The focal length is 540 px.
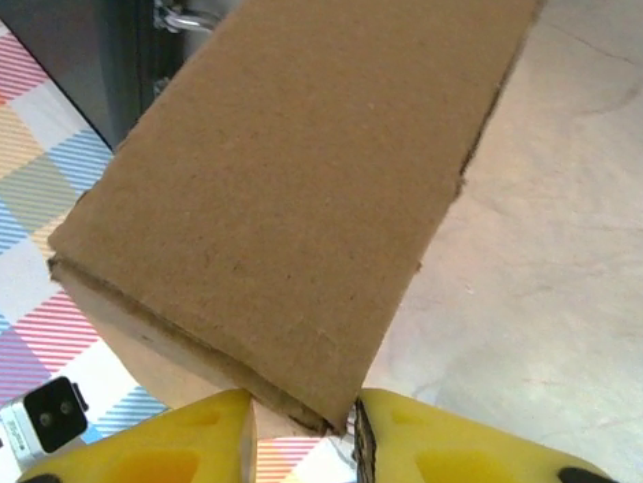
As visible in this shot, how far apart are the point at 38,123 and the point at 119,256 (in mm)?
782

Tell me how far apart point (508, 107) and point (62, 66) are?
35.0 centimetres

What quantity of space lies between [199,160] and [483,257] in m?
0.22

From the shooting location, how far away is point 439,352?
0.39 m

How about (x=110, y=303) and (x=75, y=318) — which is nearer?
(x=110, y=303)

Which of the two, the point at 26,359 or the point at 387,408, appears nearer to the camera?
the point at 387,408

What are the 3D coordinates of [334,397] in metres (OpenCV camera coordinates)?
(0.002, 0.024, 0.084)

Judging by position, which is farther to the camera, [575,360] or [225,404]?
[575,360]

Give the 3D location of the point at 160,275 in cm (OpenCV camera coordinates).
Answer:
(-2.6, 0.5, 8.6)

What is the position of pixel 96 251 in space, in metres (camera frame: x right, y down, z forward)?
(-0.036, 0.002, 0.085)

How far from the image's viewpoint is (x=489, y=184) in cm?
24.8

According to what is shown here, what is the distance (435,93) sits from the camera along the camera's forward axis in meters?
0.10

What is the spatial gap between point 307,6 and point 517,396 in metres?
0.31

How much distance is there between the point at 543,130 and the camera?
0.21 metres

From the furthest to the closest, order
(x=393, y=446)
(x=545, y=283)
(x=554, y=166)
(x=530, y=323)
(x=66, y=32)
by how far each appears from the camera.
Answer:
(x=66, y=32), (x=530, y=323), (x=545, y=283), (x=554, y=166), (x=393, y=446)

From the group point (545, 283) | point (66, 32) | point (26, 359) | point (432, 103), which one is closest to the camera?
point (432, 103)

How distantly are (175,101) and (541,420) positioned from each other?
1.095 feet

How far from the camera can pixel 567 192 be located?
0.22 metres

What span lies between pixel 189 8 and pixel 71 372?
0.59 m

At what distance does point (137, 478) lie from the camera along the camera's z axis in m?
0.07

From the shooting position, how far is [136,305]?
0.283ft

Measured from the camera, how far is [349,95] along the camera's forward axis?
10.1cm

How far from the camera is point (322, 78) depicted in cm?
10.1
